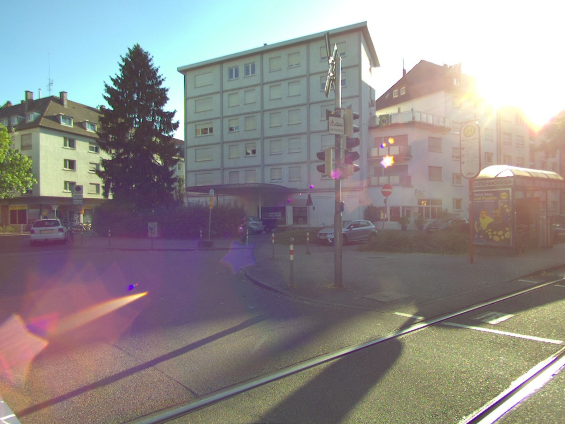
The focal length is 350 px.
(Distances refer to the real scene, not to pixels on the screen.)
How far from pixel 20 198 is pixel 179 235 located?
2580 cm

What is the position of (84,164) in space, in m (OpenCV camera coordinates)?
(-26.96, -6.34, 46.27)

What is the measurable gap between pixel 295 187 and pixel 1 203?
106 ft

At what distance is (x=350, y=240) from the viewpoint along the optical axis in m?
20.5

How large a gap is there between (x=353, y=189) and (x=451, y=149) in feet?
45.1

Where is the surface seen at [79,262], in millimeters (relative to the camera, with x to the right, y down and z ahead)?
(-8666, 2083, 14479)

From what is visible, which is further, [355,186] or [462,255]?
[355,186]

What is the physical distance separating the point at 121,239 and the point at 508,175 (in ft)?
75.8

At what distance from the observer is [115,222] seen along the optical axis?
2850 centimetres

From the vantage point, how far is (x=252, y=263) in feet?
40.4

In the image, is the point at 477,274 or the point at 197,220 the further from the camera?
the point at 197,220

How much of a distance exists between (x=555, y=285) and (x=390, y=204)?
94.6 feet

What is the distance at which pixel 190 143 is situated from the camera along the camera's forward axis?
4196 centimetres

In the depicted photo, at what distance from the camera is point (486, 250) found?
12485mm

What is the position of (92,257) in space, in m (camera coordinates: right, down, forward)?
(-9.38, 2.16, 16.77)

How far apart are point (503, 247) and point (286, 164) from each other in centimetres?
2669

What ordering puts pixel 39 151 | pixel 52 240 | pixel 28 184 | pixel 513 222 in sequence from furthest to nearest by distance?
pixel 39 151 > pixel 28 184 > pixel 52 240 > pixel 513 222

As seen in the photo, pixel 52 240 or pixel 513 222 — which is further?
pixel 52 240

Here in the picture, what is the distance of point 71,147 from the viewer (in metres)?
44.6

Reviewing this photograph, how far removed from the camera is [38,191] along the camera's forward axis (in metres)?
40.4

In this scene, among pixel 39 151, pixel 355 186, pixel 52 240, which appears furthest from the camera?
pixel 39 151

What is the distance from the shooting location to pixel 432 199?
124ft

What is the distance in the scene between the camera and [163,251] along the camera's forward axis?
18.2 m
